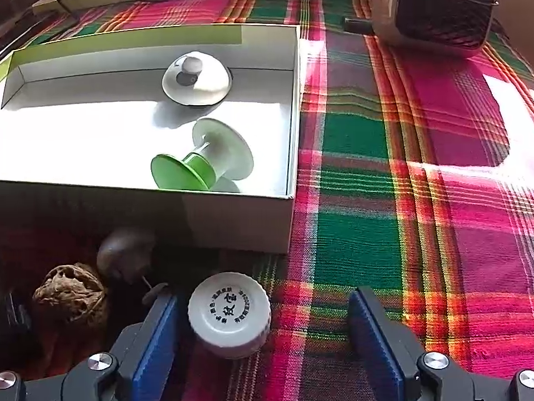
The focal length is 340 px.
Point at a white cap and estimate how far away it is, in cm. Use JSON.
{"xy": [230, 316], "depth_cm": 10.4}
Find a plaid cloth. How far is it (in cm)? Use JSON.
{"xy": [449, 185], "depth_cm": 16.3}
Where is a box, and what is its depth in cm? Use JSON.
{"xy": [58, 137], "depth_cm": 18.6}
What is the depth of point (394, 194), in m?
0.158
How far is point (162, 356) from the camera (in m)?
0.091
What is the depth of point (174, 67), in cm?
19.2
